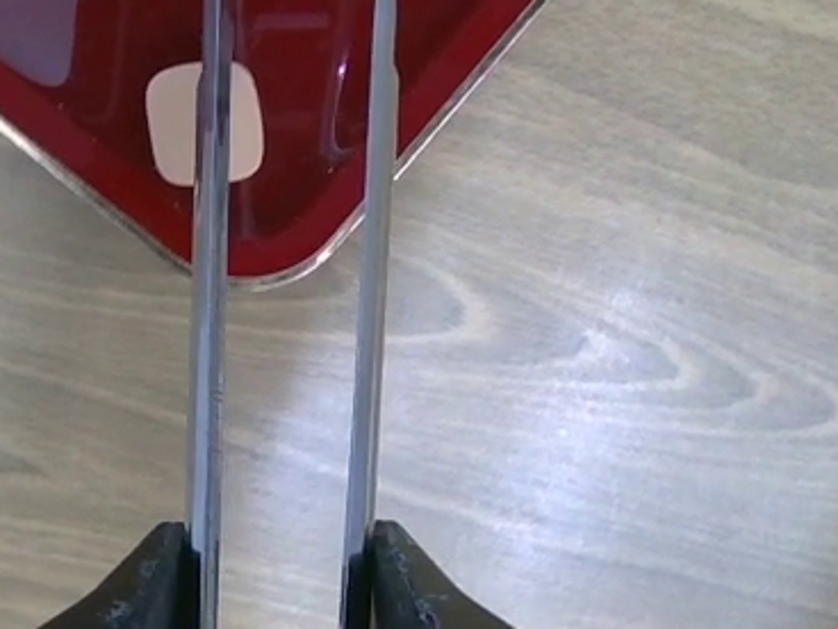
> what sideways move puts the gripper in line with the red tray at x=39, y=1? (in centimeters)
left: 5.7 centimeters
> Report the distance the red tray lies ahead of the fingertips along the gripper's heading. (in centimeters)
13.5 centimeters
